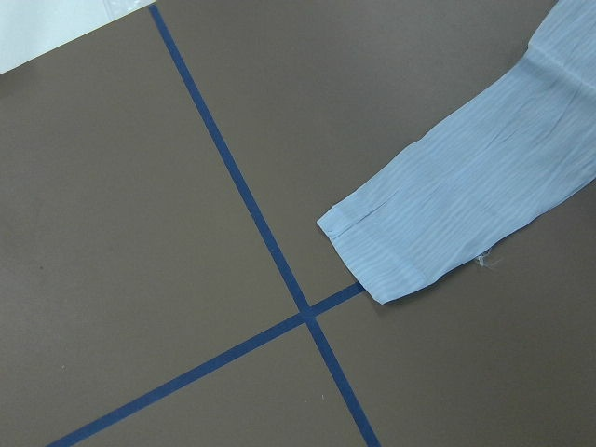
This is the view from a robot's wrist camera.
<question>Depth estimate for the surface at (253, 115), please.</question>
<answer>Its depth is about 45.3 centimetres.</answer>
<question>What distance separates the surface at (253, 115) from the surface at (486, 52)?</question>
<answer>Approximately 25.3 centimetres.</answer>
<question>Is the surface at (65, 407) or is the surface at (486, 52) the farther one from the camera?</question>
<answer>The surface at (486, 52) is further away.</answer>
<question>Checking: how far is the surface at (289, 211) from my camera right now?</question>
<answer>42.1 centimetres or so.</answer>
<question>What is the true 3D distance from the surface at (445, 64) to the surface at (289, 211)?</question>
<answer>Roughly 22.8 centimetres in a straight line.</answer>
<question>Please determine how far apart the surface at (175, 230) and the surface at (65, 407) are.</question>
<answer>18.4 centimetres or so.</answer>
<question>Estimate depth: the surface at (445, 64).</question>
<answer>The depth is 45.4 centimetres.</answer>
